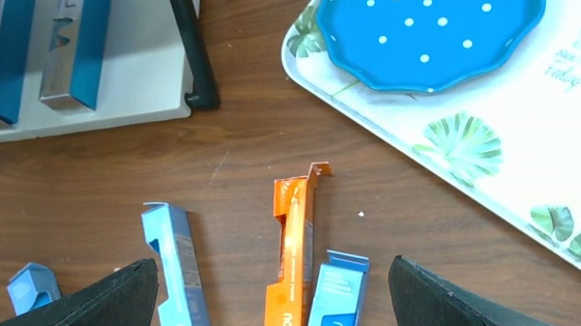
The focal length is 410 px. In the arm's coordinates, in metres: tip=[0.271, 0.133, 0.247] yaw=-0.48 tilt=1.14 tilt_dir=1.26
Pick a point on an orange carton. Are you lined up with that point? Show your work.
Orange carton: at (289, 297)
Where the gripper would land if it went straight down: (357, 294)
Error right in the image ≈ -0.057 m
Error up in the image ≈ -0.001 m
Image right, in the arm's axes = (cos(yaw), sin(yaw)) = (cos(-0.48), sin(-0.48)) = (0.887, -0.462)
Image up, in the arm's axes = (-sin(yaw), cos(yaw)) = (0.462, 0.887)
Move = error right × image right + error up × image up = -0.057 × (0.887, -0.462) + (-0.001) × (0.462, 0.887) = (-0.051, 0.025) m
Goal = tip + move = (0.271, 0.133) + (-0.051, 0.025) = (0.220, 0.158) m
Length of the move = √((-0.051)² + 0.025²) = 0.057 m
Lined up (within 0.02 m)? 0.057 ≥ 0.02, so no
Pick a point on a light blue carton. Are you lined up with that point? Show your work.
Light blue carton: at (337, 304)
Where the gripper would land if it went straight down: (357, 294)
Error right in the image ≈ -0.017 m
Error up in the image ≈ -0.008 m
Image right, in the arm's axes = (cos(yaw), sin(yaw)) = (cos(-0.48), sin(-0.48)) = (0.887, -0.462)
Image up, in the arm's axes = (-sin(yaw), cos(yaw)) = (0.462, 0.887)
Move = error right × image right + error up × image up = -0.017 × (0.887, -0.462) + (-0.008) × (0.462, 0.887) = (-0.019, 0.001) m
Goal = tip + move = (0.271, 0.133) + (-0.019, 0.001) = (0.252, 0.134) m
Length of the move = √((-0.019)² + 0.001²) = 0.019 m
Lined up (within 0.02 m)? 0.019 < 0.02, so yes
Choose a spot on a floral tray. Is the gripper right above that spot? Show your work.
Floral tray: at (510, 137)
Where the gripper would land if it went straight down: (357, 294)
Error right in the image ≈ 0.130 m
Error up in the image ≈ 0.129 m
Image right, in the arm's axes = (cos(yaw), sin(yaw)) = (cos(-0.48), sin(-0.48)) = (0.887, -0.462)
Image up, in the arm's axes = (-sin(yaw), cos(yaw)) = (0.462, 0.887)
Move = error right × image right + error up × image up = 0.130 × (0.887, -0.462) + 0.129 × (0.462, 0.887) = (0.175, 0.054) m
Goal = tip + move = (0.271, 0.133) + (0.175, 0.054) = (0.446, 0.187) m
Length of the move = √(0.175² + 0.054²) = 0.183 m
Lined up (within 0.02 m)? 0.183 ≥ 0.02, so no
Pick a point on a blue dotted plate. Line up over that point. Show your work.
Blue dotted plate: at (406, 26)
Where the gripper would land if it went straight down: (357, 294)
Error right in the image ≈ 0.055 m
Error up in the image ≈ 0.244 m
Image right, in the arm's axes = (cos(yaw), sin(yaw)) = (cos(-0.48), sin(-0.48)) = (0.887, -0.462)
Image up, in the arm's axes = (-sin(yaw), cos(yaw)) = (0.462, 0.887)
Move = error right × image right + error up × image up = 0.055 × (0.887, -0.462) + 0.244 × (0.462, 0.887) = (0.162, 0.191) m
Goal = tip + move = (0.271, 0.133) + (0.162, 0.191) = (0.433, 0.324) m
Length of the move = √(0.162² + 0.191²) = 0.250 m
Lined up to begin with (within 0.02 m)? 0.250 ≥ 0.02, so no
